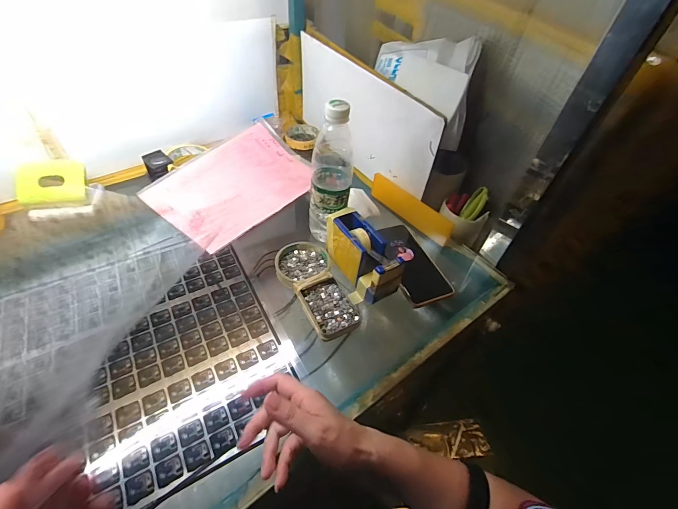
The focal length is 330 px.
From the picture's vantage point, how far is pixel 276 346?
44.1cm

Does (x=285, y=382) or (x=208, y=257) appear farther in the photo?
(x=208, y=257)

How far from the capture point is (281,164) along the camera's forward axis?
727 millimetres

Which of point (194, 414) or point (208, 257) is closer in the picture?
point (194, 414)

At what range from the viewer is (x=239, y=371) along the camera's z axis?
0.415 m

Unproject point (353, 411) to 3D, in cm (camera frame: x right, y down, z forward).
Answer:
(1.7, 18.5, 39.3)

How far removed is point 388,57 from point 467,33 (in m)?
0.152

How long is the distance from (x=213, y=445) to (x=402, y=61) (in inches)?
26.89

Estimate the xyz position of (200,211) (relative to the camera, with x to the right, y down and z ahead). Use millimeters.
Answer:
(-250, -77, 600)

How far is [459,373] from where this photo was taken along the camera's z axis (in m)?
1.213

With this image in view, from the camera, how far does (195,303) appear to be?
0.476 m

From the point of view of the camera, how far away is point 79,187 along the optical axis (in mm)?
569

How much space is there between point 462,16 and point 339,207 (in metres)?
0.412

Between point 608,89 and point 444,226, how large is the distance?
283 mm

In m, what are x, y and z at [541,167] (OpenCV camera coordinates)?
(0.273, -0.117, 0.447)

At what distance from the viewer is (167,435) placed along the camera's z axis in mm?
360

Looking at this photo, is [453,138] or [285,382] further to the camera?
[453,138]

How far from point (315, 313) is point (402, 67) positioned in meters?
0.490

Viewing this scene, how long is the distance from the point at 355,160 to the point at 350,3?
400mm

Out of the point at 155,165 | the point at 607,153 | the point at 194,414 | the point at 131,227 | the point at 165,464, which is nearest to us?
the point at 165,464

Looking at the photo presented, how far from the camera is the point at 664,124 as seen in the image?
39.3 centimetres

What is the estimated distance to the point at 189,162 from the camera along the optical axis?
685mm

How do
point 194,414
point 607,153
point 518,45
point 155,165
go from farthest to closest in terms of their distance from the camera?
point 155,165 > point 518,45 > point 607,153 > point 194,414
